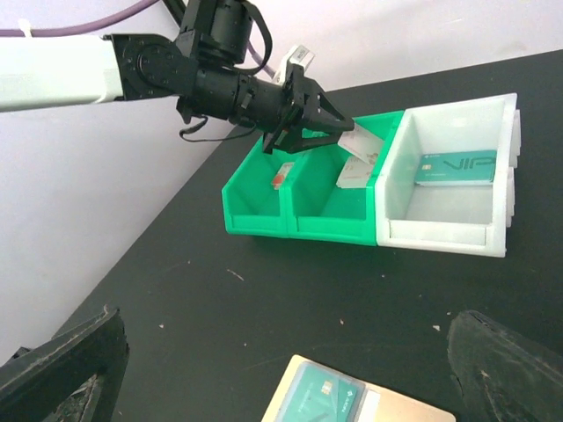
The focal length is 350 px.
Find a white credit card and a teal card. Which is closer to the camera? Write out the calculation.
White credit card: at (361, 142), depth ≈ 46.4 cm
Teal card: at (471, 167), depth ≈ 41.9 cm
Comparison: 41.9 < 46.4
Answer: teal card
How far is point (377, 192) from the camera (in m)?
0.37
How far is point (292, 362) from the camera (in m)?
0.36
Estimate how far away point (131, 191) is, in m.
0.77
